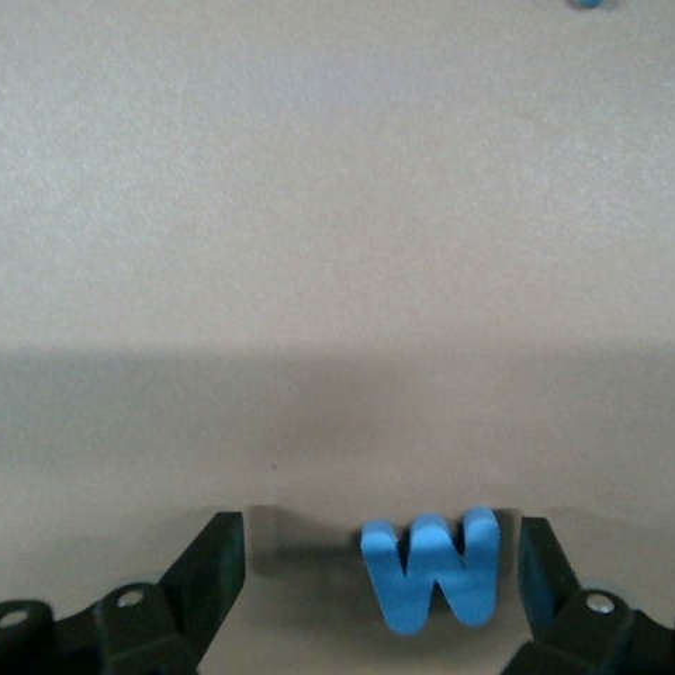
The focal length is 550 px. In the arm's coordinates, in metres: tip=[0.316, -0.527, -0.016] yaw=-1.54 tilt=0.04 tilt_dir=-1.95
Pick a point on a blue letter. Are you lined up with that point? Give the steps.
Blue letter: pixel (466, 577)
Where the gripper would land: (382, 549)
Gap right in the image ~ 0.024 m
Gap up in the image ~ -0.002 m
Image right, in the arm's axes = (cos(yaw), sin(yaw)) = (cos(-1.54), sin(-1.54)) = (0.031, -1.000)
Image up, in the arm's axes = (-sin(yaw), cos(yaw)) = (1.000, 0.031)
Move = gap right * image right + gap up * image up = 0.024 * (0.031, -1.000) + (-0.002) * (1.000, 0.031) = (-0.001, -0.024) m
Target = tip + move = (0.316, -0.527) + (-0.001, -0.024) = (0.315, -0.551) m
Distance to move = sqrt((-0.001)**2 + (-0.024)**2) = 0.024 m
Lined up (within 0.02 m)? 0.024 >= 0.02, so no
